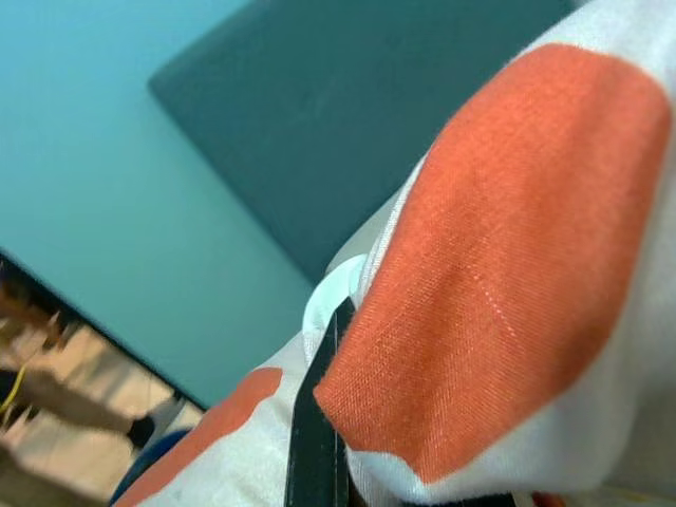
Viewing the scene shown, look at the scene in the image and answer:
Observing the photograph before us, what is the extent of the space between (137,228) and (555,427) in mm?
913

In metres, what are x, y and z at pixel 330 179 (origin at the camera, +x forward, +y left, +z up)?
(0.886, 0.014, 0.145)

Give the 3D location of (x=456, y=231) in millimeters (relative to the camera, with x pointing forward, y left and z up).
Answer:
(61, -17, 3)

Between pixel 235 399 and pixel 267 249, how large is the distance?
88.0 centimetres

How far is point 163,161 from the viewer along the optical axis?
2.765 ft

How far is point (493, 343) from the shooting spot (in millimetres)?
60

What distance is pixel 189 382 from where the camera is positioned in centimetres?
102.5

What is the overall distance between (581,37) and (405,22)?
89.1 cm

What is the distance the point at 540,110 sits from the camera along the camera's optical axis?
6.4 centimetres

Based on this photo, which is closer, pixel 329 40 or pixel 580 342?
pixel 580 342

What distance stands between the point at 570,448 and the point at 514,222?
0.115ft

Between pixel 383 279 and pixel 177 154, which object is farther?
pixel 177 154

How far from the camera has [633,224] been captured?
6.3 cm

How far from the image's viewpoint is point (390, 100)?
88.3 cm

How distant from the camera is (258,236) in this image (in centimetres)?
96.0

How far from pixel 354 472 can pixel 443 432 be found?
1.4 cm

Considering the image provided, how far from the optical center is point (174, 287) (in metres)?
0.929

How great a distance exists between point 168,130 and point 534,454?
34.92 inches

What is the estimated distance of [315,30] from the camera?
0.806 metres

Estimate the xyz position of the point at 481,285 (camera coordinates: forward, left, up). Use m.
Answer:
(0.061, -0.020, -0.005)

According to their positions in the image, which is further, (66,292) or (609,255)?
(66,292)
